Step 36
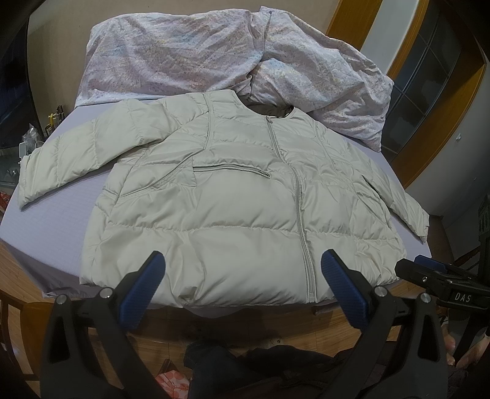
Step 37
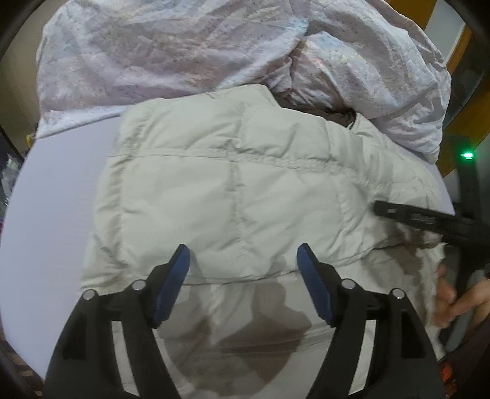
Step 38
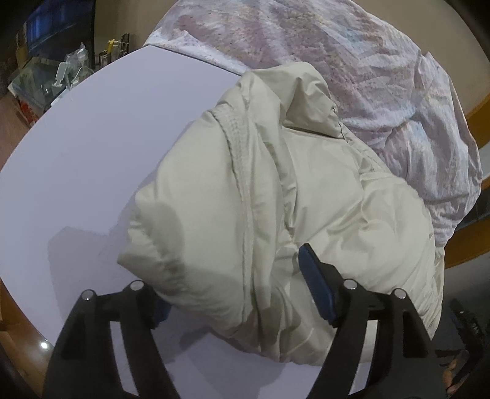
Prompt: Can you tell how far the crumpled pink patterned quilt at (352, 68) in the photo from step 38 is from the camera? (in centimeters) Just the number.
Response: 24

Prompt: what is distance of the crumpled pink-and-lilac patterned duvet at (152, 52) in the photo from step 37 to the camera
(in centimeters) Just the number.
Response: 19

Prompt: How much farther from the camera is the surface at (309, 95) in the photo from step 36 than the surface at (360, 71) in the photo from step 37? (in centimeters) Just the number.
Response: 26

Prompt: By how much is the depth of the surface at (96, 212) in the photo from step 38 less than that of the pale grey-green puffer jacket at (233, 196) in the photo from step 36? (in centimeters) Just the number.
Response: 12

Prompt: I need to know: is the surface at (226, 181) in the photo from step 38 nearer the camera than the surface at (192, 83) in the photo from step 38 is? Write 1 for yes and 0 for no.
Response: 1

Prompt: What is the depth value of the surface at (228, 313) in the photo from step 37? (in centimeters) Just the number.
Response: 12

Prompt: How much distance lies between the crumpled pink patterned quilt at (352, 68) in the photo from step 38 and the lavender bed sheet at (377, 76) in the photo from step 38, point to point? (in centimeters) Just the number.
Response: 7

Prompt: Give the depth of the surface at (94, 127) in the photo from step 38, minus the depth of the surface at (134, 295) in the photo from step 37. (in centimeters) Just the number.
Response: 9

